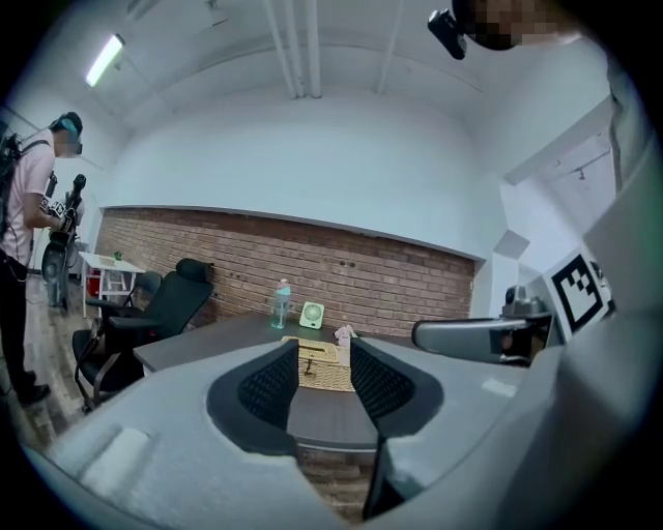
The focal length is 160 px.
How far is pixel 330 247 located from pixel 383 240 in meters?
0.39

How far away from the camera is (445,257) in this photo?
3.561 ft

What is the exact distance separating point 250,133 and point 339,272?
144.8 cm

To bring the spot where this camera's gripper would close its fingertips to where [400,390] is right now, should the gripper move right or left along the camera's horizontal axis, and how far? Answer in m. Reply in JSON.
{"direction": "right", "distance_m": 0.025}

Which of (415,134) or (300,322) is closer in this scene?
(300,322)

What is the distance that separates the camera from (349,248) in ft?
3.57

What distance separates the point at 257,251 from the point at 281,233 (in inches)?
8.61

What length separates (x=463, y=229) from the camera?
0.97 m

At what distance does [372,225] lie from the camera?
3.169ft

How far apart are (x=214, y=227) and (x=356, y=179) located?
3.855ft

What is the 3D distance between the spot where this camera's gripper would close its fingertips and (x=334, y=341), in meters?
0.76

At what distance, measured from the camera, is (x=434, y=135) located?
42.23 inches

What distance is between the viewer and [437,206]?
0.99 meters

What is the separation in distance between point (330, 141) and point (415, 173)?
704 millimetres

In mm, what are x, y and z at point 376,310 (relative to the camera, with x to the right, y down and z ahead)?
(322, 327, 1038)

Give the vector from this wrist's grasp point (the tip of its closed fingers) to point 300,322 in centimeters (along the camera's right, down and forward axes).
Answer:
(-19.2, 32.0, 82.7)

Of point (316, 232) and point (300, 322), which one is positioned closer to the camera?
point (300, 322)

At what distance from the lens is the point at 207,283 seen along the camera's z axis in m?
0.91

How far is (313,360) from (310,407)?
0.12 meters

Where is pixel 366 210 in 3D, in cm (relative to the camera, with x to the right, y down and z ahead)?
(23.4, -34.4, 97.6)

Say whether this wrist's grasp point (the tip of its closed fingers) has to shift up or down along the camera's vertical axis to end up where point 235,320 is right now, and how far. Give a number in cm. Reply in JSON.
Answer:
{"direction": "down", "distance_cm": 25.9}

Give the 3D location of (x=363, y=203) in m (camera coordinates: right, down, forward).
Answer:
(0.216, -0.396, 0.982)

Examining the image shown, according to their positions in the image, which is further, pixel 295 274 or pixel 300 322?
pixel 295 274

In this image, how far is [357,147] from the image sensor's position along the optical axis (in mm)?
1035

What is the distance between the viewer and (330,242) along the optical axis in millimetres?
1092
